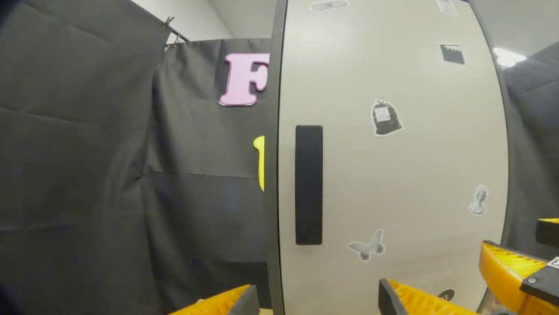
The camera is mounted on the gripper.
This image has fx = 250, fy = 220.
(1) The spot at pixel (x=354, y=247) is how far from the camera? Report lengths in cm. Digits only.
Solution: 28.2
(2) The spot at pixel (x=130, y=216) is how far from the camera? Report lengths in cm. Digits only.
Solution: 88.8
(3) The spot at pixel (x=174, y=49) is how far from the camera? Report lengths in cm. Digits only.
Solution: 123.4
